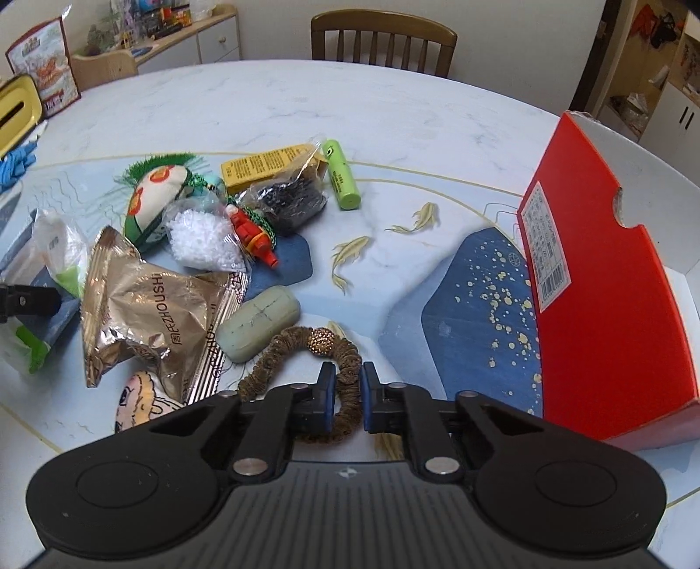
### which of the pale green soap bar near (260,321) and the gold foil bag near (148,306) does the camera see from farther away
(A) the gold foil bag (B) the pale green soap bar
(B)

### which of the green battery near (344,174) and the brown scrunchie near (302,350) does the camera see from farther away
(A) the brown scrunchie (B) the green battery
(B)

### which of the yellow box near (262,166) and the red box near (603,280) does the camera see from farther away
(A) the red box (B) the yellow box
(B)

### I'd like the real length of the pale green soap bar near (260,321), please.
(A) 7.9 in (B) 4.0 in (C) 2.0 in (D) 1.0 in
(C)

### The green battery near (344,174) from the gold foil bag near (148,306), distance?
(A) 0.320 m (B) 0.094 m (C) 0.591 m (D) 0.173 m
(D)

